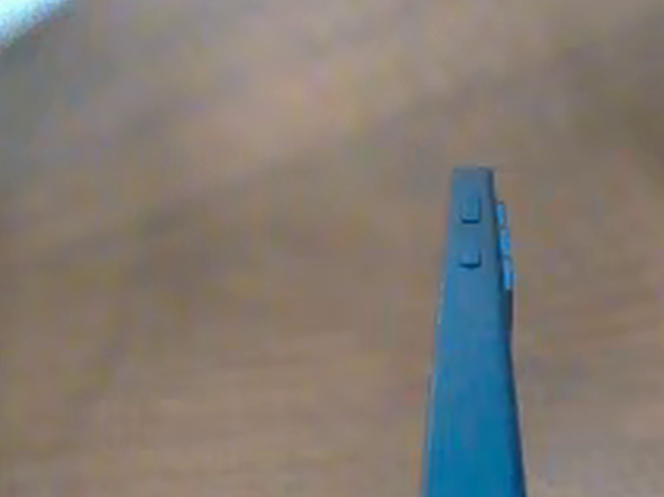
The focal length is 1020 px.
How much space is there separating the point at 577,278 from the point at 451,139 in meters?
0.082

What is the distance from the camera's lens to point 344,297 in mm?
416

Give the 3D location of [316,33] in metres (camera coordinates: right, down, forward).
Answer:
(-0.005, -0.093, 0.456)

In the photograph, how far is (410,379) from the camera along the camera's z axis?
380 millimetres

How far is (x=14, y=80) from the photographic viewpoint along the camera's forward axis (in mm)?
704

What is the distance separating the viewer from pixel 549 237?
0.339m

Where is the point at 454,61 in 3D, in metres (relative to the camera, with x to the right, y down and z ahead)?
(0.047, -0.070, 0.386)

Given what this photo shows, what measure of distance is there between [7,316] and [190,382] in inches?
8.33

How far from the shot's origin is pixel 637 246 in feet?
1.020

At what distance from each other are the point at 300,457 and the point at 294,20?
0.633ft

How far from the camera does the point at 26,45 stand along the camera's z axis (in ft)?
2.275

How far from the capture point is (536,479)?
328 mm

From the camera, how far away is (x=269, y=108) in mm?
476

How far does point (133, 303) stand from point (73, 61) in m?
0.173

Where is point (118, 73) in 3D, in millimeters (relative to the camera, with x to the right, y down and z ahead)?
(-114, -95, 593)

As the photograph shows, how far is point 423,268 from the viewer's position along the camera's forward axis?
1.260ft
